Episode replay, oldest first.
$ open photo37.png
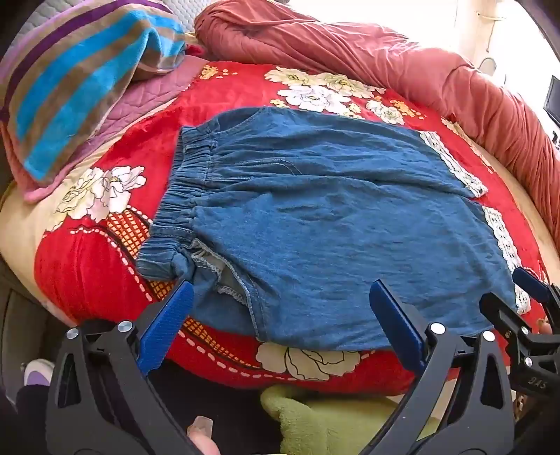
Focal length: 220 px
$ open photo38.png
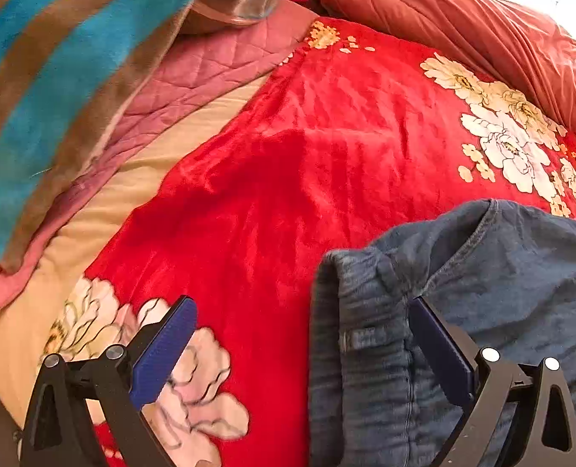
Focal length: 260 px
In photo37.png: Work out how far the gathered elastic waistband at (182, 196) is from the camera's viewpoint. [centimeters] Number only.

17.9

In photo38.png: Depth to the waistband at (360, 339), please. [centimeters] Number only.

11.2

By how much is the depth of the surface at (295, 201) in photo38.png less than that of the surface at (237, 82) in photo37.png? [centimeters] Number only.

27.3

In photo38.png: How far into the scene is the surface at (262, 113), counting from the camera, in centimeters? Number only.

22.2

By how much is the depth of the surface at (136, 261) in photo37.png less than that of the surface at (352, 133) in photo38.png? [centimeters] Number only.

5.2

